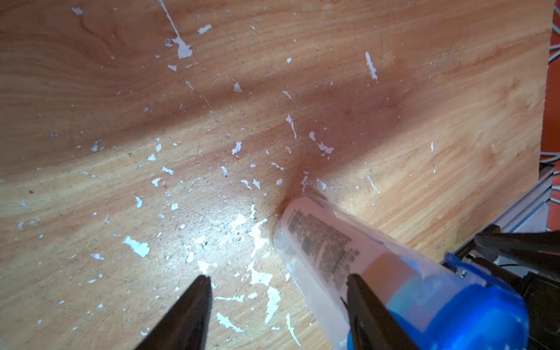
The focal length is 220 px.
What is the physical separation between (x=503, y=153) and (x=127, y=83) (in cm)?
51.3

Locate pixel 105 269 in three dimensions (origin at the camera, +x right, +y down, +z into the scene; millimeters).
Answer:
(-126, 64, 163)

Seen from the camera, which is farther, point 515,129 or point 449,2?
point 515,129

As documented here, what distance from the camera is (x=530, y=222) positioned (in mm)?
463

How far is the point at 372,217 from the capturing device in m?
0.266

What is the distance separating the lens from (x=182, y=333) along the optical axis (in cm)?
7.5

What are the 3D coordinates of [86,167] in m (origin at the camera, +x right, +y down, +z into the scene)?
(-0.127, -0.005, 0.144)

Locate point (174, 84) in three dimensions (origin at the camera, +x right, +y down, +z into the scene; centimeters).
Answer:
(-7.4, -6.0, 15.2)

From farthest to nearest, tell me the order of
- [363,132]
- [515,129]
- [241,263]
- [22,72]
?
[515,129], [363,132], [241,263], [22,72]

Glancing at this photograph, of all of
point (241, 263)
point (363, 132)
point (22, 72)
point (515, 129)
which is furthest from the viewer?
point (515, 129)

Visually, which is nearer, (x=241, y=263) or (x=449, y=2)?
(x=241, y=263)

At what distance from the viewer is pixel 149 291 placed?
7.08 inches

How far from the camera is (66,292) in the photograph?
157 millimetres

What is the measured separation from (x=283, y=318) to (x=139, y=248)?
0.161 m

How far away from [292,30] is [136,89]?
0.413ft

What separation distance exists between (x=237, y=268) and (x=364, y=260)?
0.401 ft

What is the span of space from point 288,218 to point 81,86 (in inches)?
6.74

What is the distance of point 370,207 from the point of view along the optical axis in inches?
10.26

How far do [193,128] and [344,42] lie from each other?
0.153 m

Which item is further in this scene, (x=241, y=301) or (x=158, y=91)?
(x=241, y=301)

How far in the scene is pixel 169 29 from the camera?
0.143 meters

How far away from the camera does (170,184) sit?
6.58 inches

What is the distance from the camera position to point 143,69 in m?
0.143
